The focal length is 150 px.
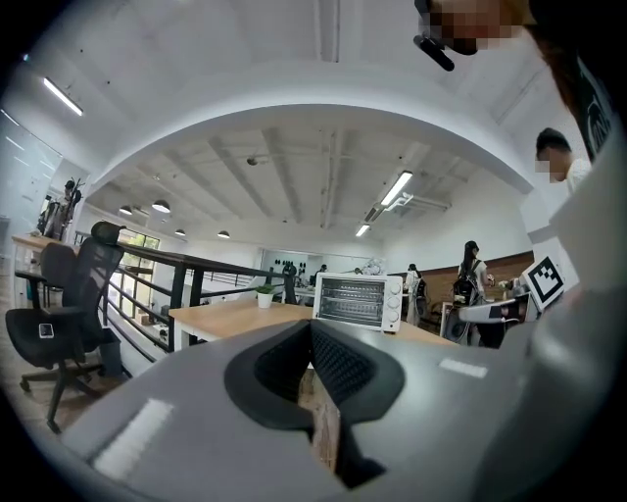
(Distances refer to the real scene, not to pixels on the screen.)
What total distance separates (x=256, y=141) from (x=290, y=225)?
3972 mm

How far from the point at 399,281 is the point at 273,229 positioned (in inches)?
243.77

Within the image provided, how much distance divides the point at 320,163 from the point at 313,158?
0.693ft

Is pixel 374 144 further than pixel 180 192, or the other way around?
pixel 180 192

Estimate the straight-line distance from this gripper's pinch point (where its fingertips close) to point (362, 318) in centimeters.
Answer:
68.1

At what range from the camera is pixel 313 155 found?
2.818 m

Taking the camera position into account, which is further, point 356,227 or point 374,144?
point 356,227

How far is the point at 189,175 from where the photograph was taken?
3502 millimetres

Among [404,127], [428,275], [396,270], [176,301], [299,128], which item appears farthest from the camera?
[396,270]

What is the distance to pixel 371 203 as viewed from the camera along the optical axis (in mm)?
4422

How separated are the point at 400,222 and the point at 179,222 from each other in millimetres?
9801

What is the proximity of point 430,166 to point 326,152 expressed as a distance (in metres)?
2.175

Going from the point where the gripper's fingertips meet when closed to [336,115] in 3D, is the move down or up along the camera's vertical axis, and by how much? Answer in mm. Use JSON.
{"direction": "up", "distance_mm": 1060}

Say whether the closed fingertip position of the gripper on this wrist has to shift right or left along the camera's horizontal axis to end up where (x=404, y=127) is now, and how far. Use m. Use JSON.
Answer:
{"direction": "right", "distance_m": 0.738}

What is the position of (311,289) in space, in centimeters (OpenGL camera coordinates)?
(2.8, -78.8, -278.6)

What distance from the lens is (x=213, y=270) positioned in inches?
37.33

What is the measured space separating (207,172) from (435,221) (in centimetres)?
674.1

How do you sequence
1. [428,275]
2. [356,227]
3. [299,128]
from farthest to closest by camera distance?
[356,227], [428,275], [299,128]

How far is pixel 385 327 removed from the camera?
57.9 cm

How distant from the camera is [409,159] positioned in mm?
2332

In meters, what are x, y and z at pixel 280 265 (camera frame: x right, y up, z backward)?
(-1.204, -0.679, -6.053)

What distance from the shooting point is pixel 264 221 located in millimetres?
6481

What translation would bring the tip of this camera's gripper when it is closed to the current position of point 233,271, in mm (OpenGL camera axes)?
(-679, -143, -1105)

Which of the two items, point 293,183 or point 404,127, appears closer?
point 404,127

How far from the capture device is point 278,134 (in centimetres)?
256.3

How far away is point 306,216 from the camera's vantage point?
6.226 m

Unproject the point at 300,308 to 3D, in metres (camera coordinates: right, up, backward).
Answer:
(-0.073, -0.469, -1.115)
